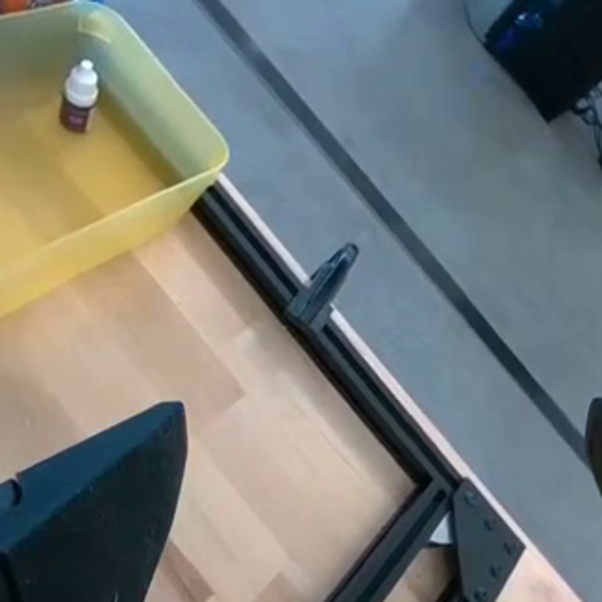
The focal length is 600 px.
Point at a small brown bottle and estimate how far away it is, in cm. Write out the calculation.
Pixel: (82, 97)
Opposite edges: (75, 132), (85, 60)
Span in the image = √((85 - 75)² + (132 - 60)²) = 73 px
Actual span ≈ 4.5 cm
Depth = focal length × actual span / span in the image = 600 × 4.5 / 73 = 37.0 cm
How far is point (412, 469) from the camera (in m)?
0.385
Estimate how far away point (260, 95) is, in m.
1.711
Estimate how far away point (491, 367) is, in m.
1.678
